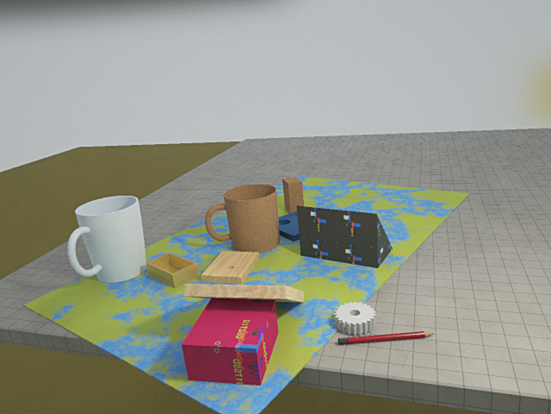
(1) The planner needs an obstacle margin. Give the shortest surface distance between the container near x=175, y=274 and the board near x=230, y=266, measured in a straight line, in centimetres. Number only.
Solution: 1.2
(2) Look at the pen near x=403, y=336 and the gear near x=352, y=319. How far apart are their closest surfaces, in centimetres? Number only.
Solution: 0.8
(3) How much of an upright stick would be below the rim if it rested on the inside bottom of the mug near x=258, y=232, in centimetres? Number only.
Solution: 8.9
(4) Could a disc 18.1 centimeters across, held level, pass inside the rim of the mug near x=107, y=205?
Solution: no
